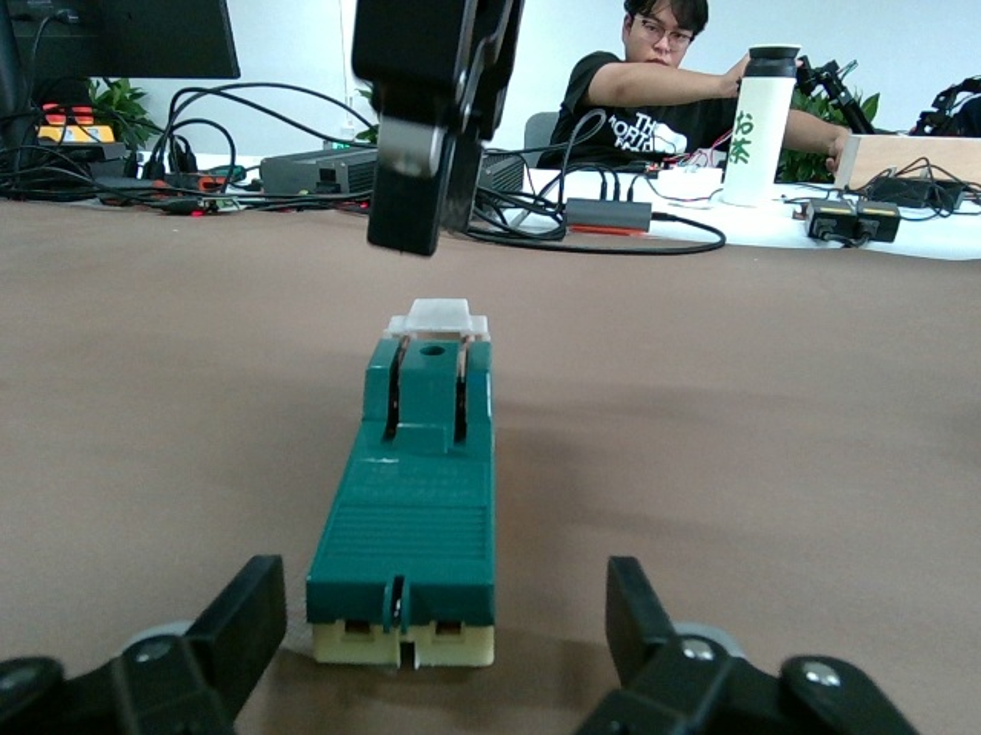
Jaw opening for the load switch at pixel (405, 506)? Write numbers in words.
Four centimetres.

